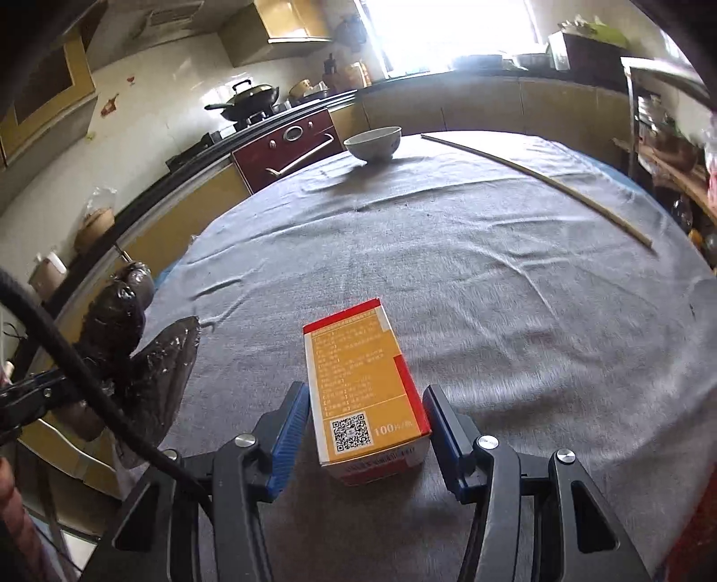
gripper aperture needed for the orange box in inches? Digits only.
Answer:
1.8
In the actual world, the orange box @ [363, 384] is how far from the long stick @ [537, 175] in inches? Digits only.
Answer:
14.7
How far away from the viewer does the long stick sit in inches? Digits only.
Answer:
11.4
